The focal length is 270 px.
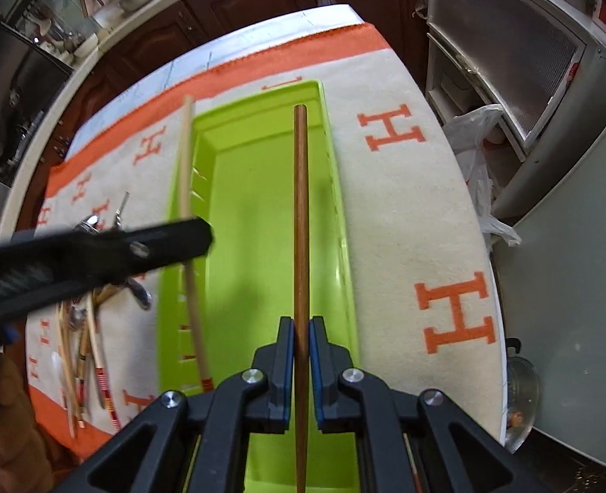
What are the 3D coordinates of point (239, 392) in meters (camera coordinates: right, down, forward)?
(-0.019, 0.043, 0.067)

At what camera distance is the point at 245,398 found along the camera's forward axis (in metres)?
0.067

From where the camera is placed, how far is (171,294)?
0.504ft

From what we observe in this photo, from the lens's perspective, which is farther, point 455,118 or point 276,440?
point 455,118

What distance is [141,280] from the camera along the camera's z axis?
20.8cm

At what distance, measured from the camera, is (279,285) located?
0.570 feet

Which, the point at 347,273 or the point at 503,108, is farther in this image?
the point at 503,108

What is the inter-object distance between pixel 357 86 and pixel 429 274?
0.183m

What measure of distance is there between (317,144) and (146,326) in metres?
0.212

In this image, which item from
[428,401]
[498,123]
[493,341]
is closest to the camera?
[428,401]

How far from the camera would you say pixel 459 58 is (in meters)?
0.462

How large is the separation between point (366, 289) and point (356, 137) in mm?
120

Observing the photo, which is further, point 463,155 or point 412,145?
point 463,155

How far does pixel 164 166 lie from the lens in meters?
0.246

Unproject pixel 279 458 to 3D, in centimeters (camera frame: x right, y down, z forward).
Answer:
(-1.5, 14.2, 13.5)

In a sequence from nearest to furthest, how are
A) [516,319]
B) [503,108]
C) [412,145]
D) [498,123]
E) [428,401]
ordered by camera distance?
[428,401], [412,145], [503,108], [498,123], [516,319]

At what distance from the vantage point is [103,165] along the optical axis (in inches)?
11.68

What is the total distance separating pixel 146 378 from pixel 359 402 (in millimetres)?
199

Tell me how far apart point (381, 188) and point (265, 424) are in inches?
6.32

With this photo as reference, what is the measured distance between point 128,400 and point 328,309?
0.208 metres

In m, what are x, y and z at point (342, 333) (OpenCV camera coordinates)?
(0.024, 0.053, 0.153)

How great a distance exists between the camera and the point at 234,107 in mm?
187

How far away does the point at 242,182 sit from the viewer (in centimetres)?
20.8
